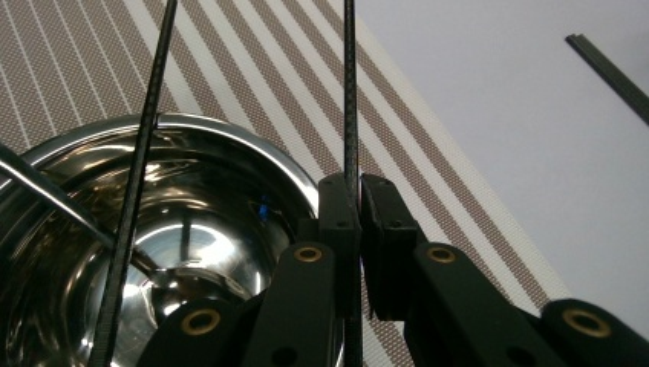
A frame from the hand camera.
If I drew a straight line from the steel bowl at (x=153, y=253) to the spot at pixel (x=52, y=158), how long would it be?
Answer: Roughly 0.059 m
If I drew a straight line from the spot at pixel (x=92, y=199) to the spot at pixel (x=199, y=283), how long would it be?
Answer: Roughly 0.057 m
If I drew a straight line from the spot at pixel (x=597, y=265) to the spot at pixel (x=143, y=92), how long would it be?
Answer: Roughly 0.297 m
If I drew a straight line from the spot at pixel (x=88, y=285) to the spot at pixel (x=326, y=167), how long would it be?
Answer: Roughly 0.129 m
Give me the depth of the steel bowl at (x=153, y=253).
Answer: Roughly 0.157 m
